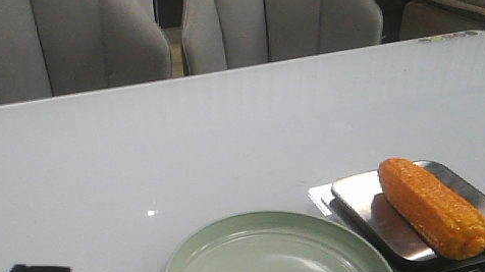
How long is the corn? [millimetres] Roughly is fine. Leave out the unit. 126
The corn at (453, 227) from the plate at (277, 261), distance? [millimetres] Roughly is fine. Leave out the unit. 156
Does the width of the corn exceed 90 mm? Nope.
